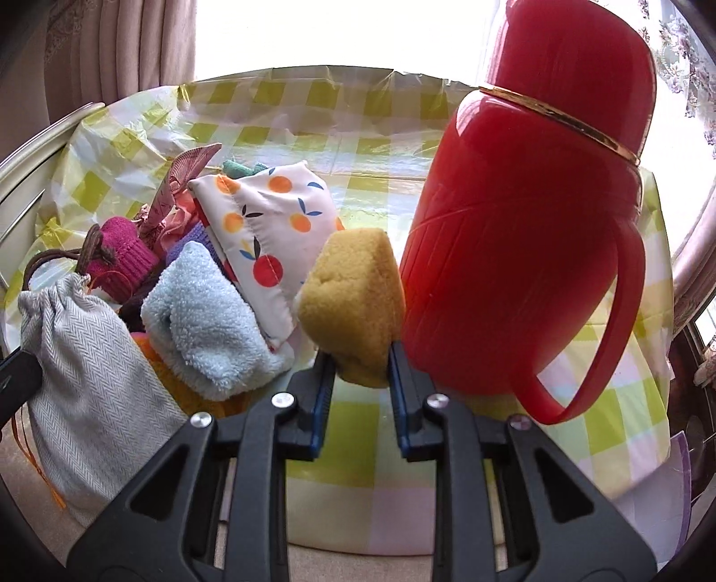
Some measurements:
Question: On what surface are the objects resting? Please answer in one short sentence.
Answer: The objects are resting on a table covered with a green, white and yellow checked tablecloth.

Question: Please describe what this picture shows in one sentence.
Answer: A black two-jawed gripper holds a yellow sponge in front of a large red flask and a pile of assorted fabric items, including a light blue cloth and a grey drawstring bag, on a covered table near a bright window.

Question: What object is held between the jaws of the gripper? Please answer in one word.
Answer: Sponge

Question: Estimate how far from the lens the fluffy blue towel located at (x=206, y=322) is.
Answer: 11.4 cm

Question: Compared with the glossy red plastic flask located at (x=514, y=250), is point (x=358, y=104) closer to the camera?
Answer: no

